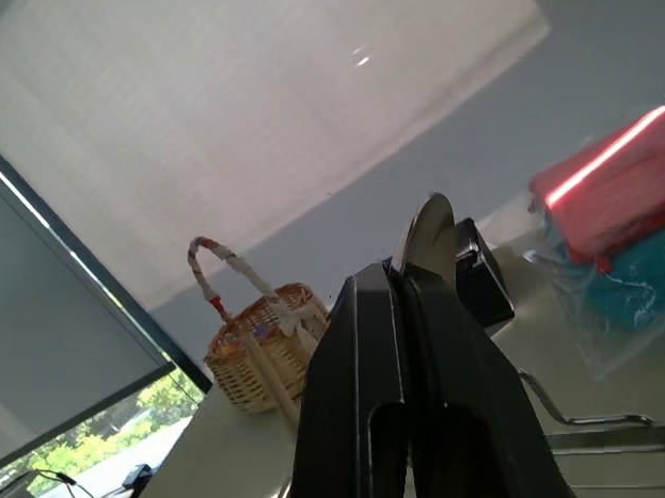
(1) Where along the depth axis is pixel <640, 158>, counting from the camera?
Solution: 14.0 inches
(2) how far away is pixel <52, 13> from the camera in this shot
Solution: 32.6 inches
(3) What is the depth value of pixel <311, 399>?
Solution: 2.4 inches
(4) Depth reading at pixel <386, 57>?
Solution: 29.2 inches
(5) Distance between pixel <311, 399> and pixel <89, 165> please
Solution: 43.7 inches
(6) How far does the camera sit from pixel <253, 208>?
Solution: 37.1 inches
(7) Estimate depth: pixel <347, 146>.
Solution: 32.7 inches
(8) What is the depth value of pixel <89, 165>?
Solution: 38.8 inches
